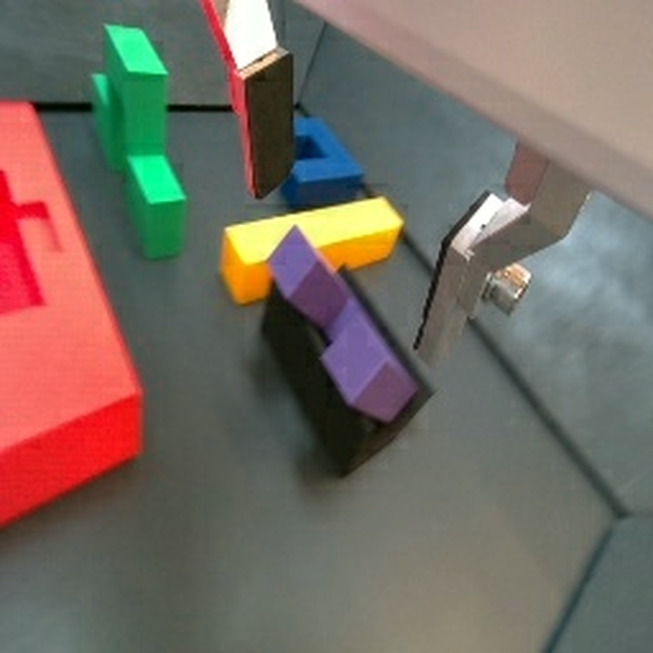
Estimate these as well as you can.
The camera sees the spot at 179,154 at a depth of 44.2 centimeters.
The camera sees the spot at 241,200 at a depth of 43.3 centimeters.
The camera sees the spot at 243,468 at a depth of 27.2 centimeters.
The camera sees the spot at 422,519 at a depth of 29.6 centimeters.
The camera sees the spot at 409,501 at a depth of 30.0 centimeters.
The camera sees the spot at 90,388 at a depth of 20.7 centimeters.
